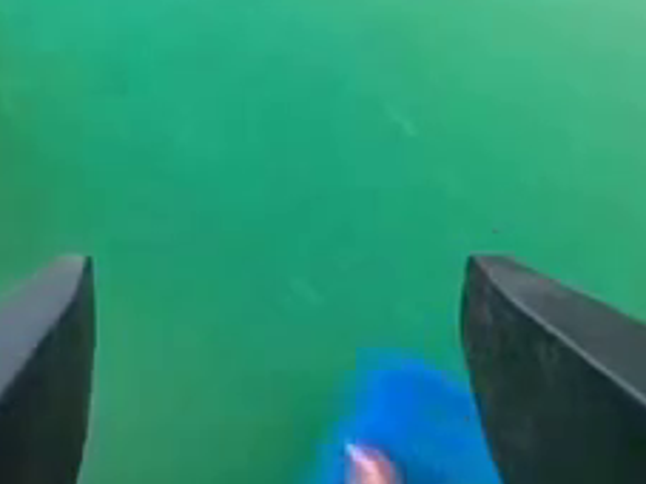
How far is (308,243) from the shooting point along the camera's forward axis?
0.327 m

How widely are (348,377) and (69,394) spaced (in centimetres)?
22.8

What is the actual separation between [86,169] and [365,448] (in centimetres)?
13.5

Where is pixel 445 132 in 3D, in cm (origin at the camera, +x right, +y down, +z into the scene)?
(4.4, -4.1, 34.8)

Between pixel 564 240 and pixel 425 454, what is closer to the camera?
pixel 425 454

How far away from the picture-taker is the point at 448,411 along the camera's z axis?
0.268m

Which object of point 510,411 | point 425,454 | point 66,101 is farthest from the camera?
point 66,101

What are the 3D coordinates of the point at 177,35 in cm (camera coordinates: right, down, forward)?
(-5.6, -7.9, 34.6)

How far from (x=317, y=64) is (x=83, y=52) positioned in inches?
3.49

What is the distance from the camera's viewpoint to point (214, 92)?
0.341 m

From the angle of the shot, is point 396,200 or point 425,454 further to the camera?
point 396,200

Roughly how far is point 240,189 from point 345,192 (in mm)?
38

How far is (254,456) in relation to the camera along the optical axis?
0.987 ft

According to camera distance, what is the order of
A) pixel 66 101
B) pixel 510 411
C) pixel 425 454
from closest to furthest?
pixel 510 411 < pixel 425 454 < pixel 66 101

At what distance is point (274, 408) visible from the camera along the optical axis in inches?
12.06

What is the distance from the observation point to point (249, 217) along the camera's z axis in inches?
12.84

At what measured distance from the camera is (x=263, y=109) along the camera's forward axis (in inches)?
13.42

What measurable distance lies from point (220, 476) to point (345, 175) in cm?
11.3

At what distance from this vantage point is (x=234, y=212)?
326 mm

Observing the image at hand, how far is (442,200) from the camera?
339 millimetres

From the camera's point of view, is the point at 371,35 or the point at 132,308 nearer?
the point at 132,308

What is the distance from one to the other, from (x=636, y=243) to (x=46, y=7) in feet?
0.768

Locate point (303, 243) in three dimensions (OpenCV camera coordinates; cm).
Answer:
(-0.8, 0.0, 32.6)
